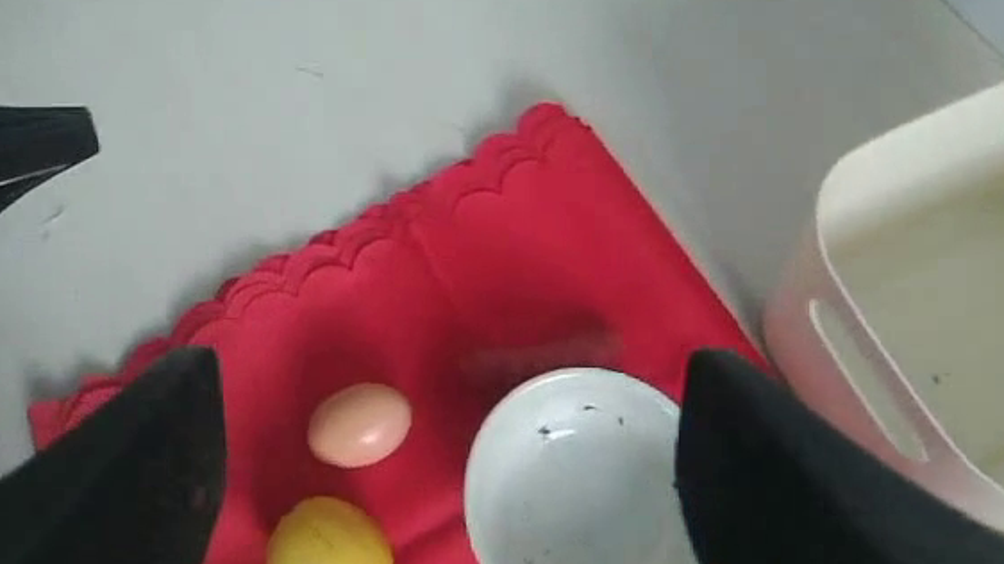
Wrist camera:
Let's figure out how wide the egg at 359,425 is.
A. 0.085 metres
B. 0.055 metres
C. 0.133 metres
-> B
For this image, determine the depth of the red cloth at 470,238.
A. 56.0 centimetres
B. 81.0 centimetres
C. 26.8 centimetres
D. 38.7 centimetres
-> A
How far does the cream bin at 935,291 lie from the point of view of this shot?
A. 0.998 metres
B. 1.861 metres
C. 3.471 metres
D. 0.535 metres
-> D
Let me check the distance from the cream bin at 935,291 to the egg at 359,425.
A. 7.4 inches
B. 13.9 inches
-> B
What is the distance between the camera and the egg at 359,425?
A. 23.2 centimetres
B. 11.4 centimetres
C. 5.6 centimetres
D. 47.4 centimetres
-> D
